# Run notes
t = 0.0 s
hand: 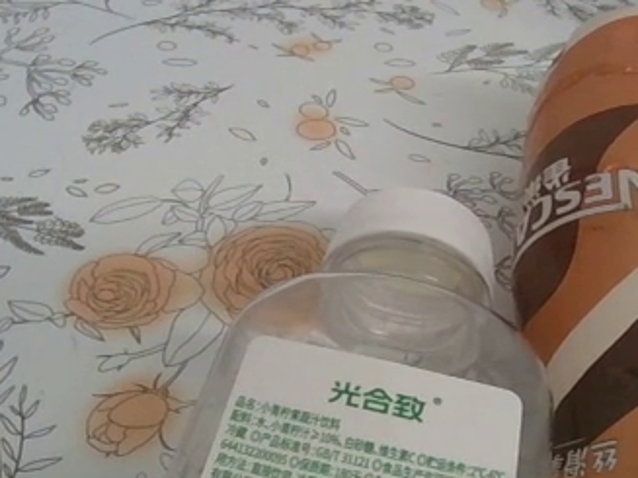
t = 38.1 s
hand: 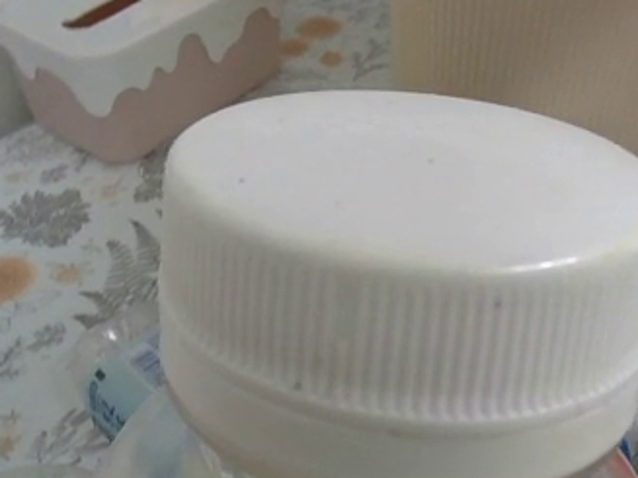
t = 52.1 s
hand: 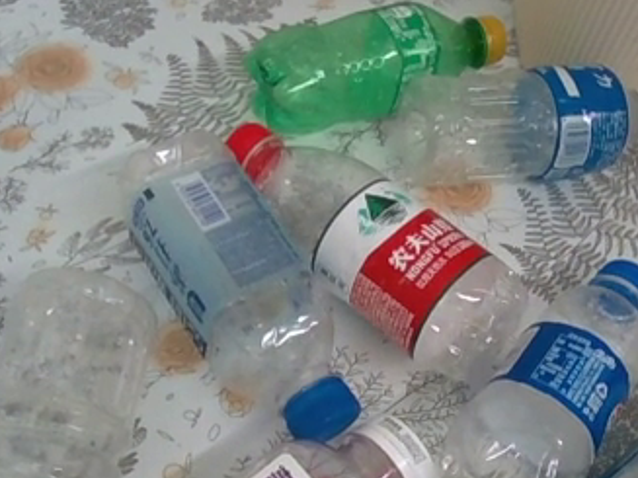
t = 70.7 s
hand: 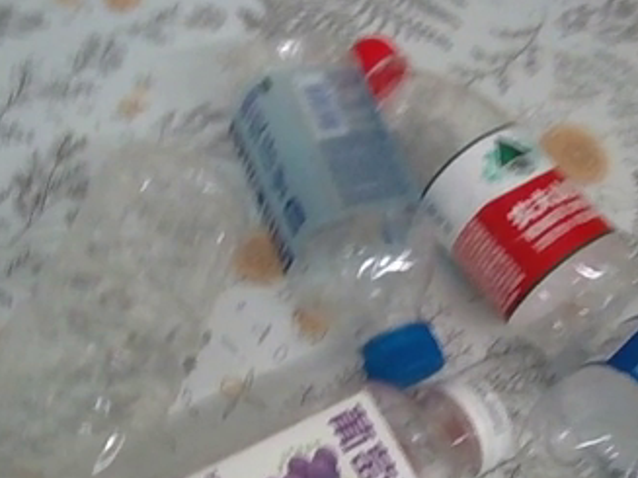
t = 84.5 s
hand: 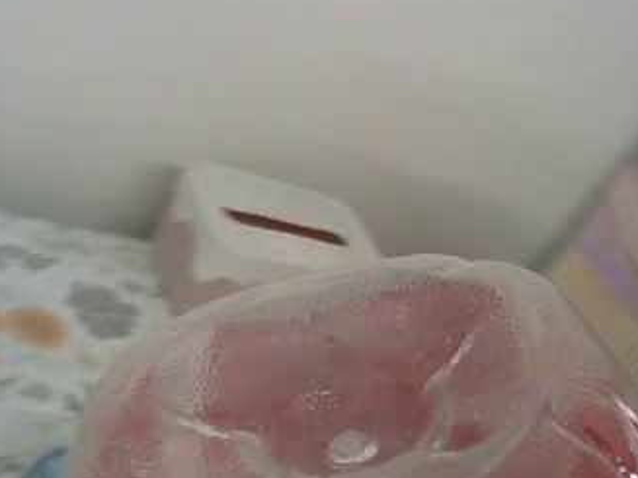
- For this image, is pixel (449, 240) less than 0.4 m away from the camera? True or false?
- False
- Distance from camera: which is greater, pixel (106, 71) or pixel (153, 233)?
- Pixel (153, 233)
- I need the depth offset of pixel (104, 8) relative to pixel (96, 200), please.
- Around -0.106 m
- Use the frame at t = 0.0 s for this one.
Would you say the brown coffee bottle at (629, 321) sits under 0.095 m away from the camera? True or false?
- False
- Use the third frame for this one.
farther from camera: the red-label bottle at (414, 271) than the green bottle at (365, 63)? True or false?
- False
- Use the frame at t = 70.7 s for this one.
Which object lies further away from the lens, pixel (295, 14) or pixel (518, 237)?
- Pixel (295, 14)
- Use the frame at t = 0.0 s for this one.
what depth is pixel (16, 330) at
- Around 0.195 m
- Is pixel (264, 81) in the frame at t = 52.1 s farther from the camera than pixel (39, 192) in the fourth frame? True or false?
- True
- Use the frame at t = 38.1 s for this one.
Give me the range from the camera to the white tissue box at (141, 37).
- Around 0.513 m
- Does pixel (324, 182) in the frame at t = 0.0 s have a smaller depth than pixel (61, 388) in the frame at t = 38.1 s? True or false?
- True
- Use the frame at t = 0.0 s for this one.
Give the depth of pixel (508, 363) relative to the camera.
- Around 0.145 m
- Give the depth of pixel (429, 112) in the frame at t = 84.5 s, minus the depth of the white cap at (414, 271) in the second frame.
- 0.746 m
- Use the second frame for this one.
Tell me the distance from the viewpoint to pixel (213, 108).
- Around 0.590 m
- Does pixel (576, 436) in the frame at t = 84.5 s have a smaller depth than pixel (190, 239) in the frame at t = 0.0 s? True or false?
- True
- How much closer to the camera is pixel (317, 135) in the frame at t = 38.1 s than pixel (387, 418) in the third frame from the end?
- 0.263 m
